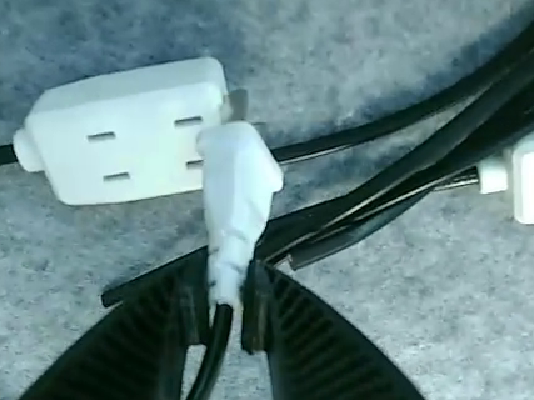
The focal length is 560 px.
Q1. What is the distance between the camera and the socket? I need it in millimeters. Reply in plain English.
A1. I'd estimate 142 mm.

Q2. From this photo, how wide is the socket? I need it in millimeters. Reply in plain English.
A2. Best guess: 34 mm.

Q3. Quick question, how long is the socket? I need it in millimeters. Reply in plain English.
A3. 58 mm or so.

